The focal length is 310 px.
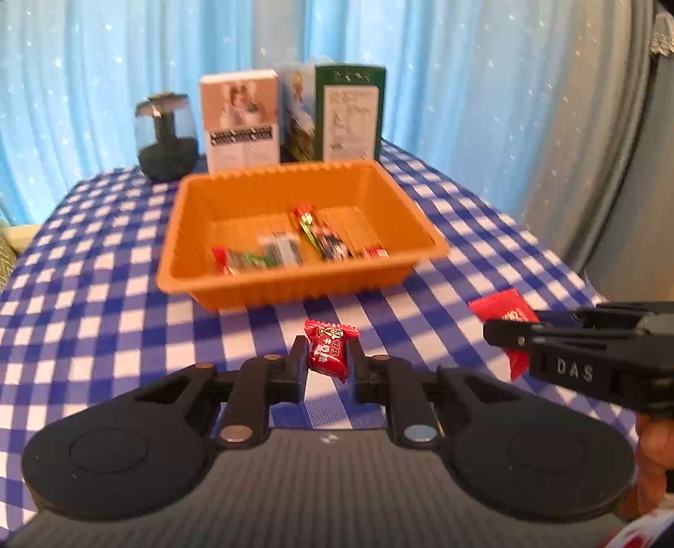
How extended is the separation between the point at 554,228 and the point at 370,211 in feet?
3.476

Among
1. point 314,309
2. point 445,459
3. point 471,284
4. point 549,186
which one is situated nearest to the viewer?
point 445,459

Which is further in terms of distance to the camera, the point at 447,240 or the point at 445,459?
the point at 447,240

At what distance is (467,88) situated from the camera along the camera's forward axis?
0.736m

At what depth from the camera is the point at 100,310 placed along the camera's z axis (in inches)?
11.29

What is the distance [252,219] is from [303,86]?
0.238 meters

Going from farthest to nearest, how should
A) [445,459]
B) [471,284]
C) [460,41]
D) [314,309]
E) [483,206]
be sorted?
[460,41] > [483,206] > [471,284] > [314,309] > [445,459]

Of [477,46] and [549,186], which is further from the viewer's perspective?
[549,186]

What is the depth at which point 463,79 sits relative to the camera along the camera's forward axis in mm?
719

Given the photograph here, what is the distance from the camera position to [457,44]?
25.44 inches

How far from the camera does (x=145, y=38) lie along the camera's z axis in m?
0.555

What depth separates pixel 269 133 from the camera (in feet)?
1.711

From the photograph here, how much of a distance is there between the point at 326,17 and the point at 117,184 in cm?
65.9

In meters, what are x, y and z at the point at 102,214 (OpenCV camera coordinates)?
(-0.399, -0.093, 0.444)

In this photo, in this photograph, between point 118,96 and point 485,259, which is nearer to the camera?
point 485,259

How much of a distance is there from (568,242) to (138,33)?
5.396ft

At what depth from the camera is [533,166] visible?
3.113 ft

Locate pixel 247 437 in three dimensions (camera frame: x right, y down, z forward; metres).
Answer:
(-0.017, 0.036, 0.058)

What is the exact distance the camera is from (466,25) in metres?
0.606

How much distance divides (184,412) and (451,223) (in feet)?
1.515

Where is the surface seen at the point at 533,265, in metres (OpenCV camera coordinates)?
(0.297, -0.002, 0.386)

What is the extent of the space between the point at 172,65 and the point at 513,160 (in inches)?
42.47

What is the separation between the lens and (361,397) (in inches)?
3.69
